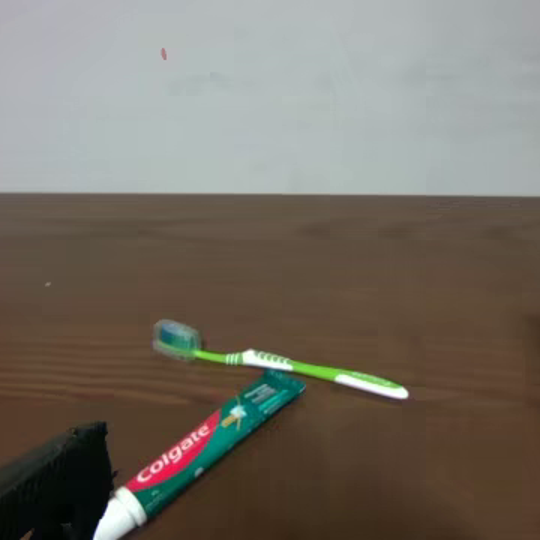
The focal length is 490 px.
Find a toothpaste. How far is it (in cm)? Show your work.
Pixel: (155, 486)
Endpoints: (181, 439), (205, 469)
Apparent size = √((205 − 181)² + (469 − 439)²) = 38 px
True size ≈ 2.1 cm
Depth = focal length × true size ÷ apparent size = 490 × 2.1 ÷ 38 = 27.1 cm
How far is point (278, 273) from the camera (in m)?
0.464
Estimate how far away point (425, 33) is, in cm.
51.6
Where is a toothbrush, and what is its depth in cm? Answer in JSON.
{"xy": [174, 336], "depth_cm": 35.6}
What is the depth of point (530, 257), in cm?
48.9
